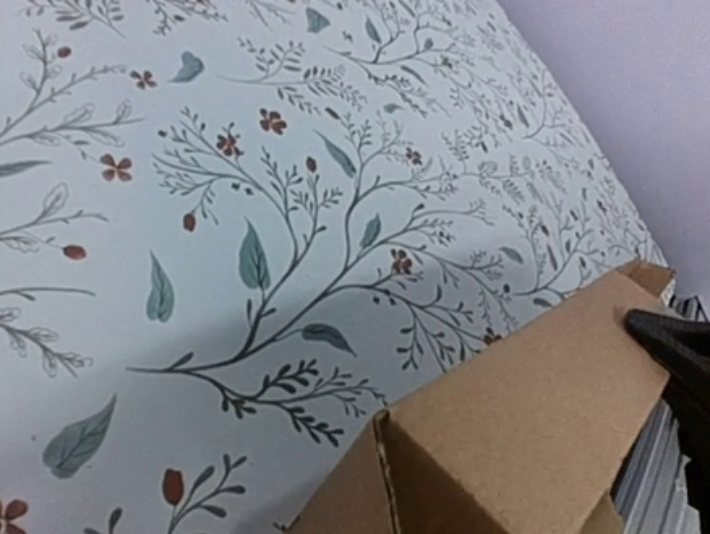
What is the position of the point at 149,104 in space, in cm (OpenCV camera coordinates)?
(-8.8, -7.2, 22.3)

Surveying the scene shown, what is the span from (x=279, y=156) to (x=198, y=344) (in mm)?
110

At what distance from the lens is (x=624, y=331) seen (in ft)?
0.63

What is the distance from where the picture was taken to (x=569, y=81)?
71.9cm

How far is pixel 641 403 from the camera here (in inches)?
6.01

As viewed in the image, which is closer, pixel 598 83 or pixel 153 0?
pixel 153 0

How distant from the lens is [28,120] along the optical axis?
0.18 meters

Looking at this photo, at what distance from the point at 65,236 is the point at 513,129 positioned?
0.41 m

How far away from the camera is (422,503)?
0.11 metres

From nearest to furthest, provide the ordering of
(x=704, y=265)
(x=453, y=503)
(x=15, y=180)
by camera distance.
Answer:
(x=453, y=503), (x=15, y=180), (x=704, y=265)

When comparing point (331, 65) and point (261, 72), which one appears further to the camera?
point (331, 65)

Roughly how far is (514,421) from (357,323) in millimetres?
123

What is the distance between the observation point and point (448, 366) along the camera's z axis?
26.8 centimetres

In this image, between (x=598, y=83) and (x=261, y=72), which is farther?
(x=598, y=83)

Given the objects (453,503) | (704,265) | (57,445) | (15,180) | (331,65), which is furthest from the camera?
(704,265)

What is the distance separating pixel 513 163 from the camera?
0.44 metres

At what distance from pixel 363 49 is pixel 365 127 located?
0.09 meters

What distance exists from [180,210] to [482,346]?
174 millimetres

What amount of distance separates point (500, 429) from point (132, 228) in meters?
0.14

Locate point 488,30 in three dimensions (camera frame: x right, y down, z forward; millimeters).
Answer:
(156, -276, 593)

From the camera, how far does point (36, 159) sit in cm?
17.6

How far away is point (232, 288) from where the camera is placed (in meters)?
0.21

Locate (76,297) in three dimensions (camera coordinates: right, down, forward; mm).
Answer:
(-91, 9, 165)
